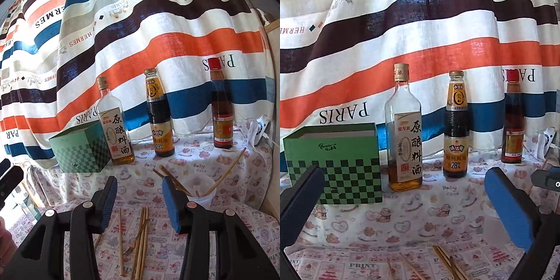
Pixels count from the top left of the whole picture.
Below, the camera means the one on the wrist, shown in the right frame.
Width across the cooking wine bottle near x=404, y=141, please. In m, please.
0.070 m

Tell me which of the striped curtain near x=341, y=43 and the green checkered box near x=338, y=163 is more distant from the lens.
the striped curtain

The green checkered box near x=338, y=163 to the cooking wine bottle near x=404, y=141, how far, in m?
0.130 m

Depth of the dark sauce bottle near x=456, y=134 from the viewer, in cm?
41.1 cm

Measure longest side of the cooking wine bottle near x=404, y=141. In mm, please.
257 mm

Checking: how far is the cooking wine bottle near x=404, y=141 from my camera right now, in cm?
36.5 cm

